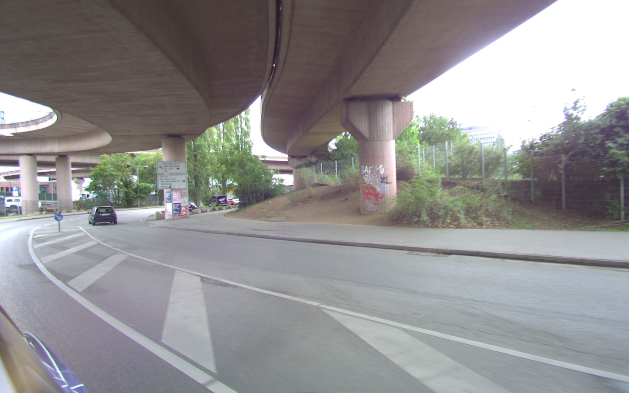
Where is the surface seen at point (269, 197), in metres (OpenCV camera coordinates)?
(-4.26, 0.25, 34.50)

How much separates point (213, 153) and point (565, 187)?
54313 millimetres

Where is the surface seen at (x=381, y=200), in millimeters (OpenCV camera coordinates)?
(3788, 284, 17271)

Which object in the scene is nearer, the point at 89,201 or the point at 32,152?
the point at 32,152

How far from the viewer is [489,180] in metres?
15.5

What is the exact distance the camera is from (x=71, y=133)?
40395mm

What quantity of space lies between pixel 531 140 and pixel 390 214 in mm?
7167

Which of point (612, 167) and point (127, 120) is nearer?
point (612, 167)

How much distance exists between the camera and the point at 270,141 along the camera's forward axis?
57235 millimetres

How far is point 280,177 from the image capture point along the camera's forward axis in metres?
33.2

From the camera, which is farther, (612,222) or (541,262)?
(612,222)

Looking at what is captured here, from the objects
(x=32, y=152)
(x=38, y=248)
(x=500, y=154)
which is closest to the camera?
(x=38, y=248)

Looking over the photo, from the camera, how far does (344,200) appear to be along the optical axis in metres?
21.4

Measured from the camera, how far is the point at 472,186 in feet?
55.0

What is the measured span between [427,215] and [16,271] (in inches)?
509

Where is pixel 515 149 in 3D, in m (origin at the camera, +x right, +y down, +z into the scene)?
(9.09, -1.98, 14.40)

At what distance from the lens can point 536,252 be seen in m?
7.48

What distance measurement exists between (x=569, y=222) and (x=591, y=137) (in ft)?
12.3

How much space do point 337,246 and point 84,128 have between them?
38097 millimetres

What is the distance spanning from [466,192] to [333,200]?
28.4 feet

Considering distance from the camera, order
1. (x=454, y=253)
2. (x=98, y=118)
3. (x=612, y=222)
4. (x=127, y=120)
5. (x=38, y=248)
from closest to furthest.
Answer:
1. (x=454, y=253)
2. (x=612, y=222)
3. (x=38, y=248)
4. (x=98, y=118)
5. (x=127, y=120)

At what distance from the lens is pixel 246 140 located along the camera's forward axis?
246 feet

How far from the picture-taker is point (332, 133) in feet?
107
